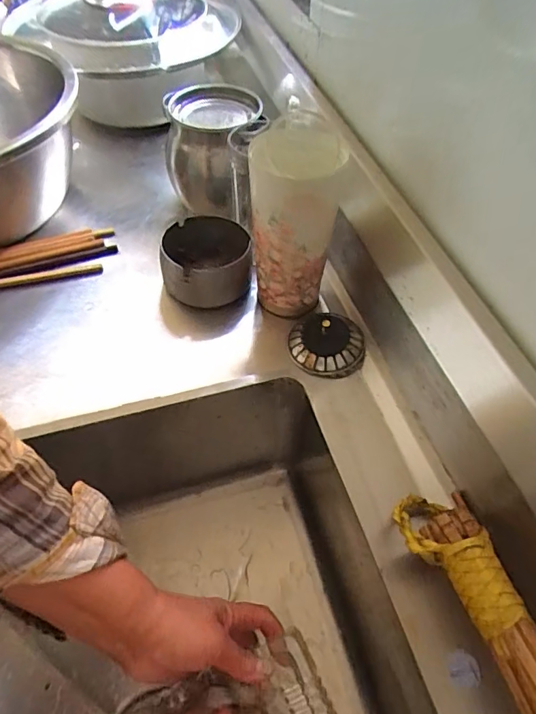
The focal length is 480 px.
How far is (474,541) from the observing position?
308 mm

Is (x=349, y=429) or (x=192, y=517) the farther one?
(x=192, y=517)

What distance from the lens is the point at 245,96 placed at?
21.73 inches

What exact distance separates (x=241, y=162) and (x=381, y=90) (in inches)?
9.46

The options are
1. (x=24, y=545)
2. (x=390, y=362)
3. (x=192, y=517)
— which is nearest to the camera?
(x=24, y=545)

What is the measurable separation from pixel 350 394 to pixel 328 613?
0.25 m

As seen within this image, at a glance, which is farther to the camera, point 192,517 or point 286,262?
point 192,517

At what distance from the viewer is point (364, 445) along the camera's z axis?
427 mm

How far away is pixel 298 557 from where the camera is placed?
0.55 meters

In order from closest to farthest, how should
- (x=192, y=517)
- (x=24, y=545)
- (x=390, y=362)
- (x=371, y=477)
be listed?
1. (x=24, y=545)
2. (x=371, y=477)
3. (x=390, y=362)
4. (x=192, y=517)

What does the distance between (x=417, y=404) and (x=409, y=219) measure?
0.525ft

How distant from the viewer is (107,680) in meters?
0.48

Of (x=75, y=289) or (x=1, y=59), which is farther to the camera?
(x=1, y=59)

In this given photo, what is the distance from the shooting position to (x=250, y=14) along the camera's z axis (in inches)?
30.37

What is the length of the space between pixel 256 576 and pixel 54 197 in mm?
535

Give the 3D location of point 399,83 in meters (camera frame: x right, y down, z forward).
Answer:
(0.153, -0.317, 0.557)

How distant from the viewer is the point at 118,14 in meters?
0.65

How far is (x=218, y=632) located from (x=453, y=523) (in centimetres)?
20.0

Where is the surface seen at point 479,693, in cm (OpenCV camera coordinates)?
(14.0, 22.3, 31.8)

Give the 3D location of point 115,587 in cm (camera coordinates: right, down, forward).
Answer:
(-11.2, 16.9, 35.2)

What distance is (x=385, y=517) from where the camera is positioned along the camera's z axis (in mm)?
386

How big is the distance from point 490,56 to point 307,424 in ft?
1.62

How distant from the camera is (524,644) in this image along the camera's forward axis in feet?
0.92
